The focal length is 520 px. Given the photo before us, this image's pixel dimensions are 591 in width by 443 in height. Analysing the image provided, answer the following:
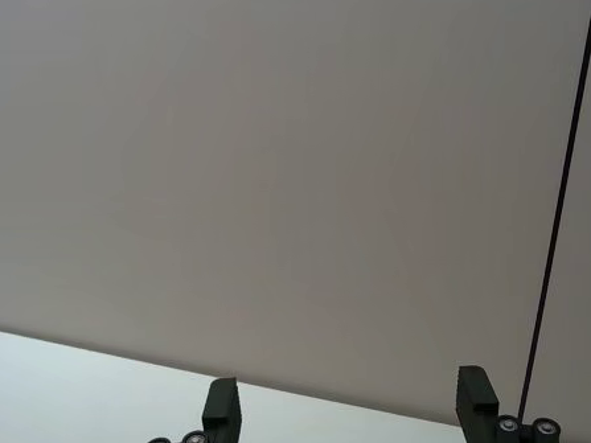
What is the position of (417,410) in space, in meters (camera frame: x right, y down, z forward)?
(0.112, 0.175, 0.464)

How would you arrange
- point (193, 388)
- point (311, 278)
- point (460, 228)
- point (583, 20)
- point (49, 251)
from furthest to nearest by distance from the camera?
point (49, 251)
point (193, 388)
point (311, 278)
point (460, 228)
point (583, 20)

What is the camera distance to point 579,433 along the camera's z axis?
412 millimetres

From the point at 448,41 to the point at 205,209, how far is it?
0.803 ft

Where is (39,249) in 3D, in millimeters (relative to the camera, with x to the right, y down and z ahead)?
(-268, 30, 564)

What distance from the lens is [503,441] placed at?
5.19 inches

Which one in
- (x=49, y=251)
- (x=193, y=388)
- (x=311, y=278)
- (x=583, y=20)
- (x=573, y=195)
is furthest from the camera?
(x=49, y=251)

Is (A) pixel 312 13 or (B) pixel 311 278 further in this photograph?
(B) pixel 311 278

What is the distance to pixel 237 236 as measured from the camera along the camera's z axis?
46.8 cm

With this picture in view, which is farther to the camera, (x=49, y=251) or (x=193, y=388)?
(x=49, y=251)

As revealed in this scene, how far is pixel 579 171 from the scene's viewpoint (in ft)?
1.129

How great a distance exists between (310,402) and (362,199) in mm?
203

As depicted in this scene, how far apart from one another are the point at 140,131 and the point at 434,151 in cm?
25.2

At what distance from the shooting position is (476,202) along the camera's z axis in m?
0.379

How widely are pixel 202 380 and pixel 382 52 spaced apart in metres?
0.344

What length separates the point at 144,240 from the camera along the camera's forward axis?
0.508 meters

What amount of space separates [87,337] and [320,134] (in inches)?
14.28

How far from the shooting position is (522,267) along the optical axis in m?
0.383

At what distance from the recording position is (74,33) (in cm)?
45.5

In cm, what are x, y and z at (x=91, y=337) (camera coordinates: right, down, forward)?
(-22.4, 12.9, 58.2)

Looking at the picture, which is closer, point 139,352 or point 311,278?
point 311,278

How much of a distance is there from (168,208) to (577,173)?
338mm

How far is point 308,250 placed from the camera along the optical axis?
1.466 ft
